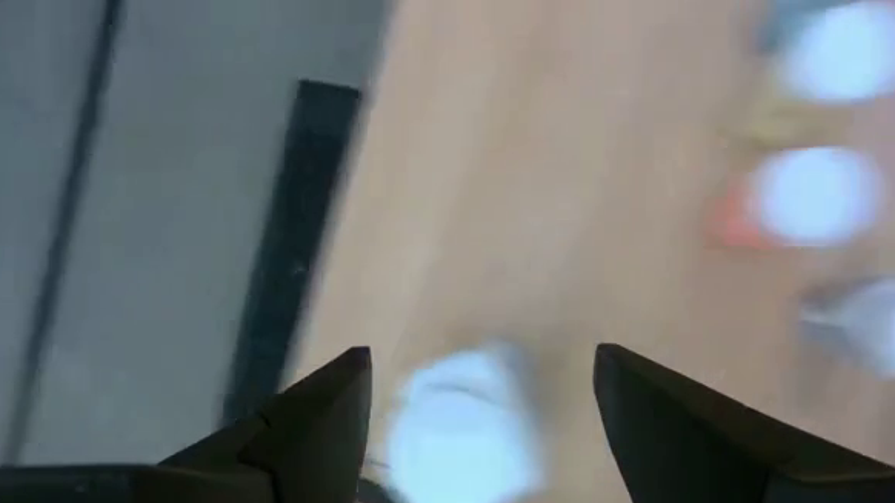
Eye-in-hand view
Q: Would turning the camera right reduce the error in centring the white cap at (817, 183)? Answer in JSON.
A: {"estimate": "yes"}
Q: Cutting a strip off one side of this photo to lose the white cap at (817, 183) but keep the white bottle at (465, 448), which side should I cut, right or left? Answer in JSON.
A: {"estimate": "right"}
